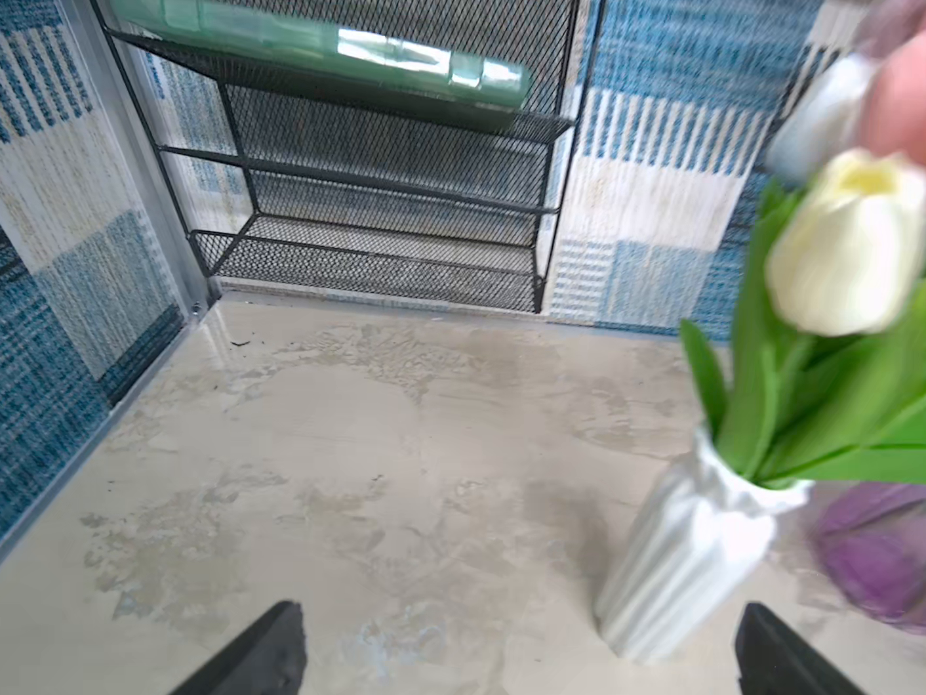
which direction does the white vase need to go to line up with the gripper, right or left as seen in the picture? Answer: left
is the robot hand on the right or left of the bloom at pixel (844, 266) in this shot? Answer: left
If the robot picked up the white vase and carried it over to the bloom, would it move up or down in the image? Answer: up
to bring the white vase to the bloom, closer to camera or farther from camera? Answer: closer
